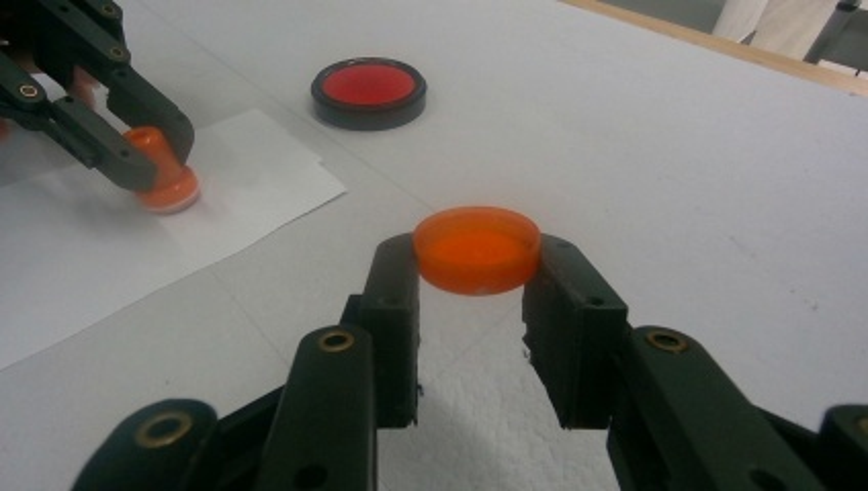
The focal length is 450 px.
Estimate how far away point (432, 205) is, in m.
0.21
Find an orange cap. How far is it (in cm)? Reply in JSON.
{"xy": [172, 193], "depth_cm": 19.4}
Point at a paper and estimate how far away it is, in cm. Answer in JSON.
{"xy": [91, 252], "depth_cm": 18.3}
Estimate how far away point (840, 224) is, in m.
0.21
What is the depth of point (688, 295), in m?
0.18
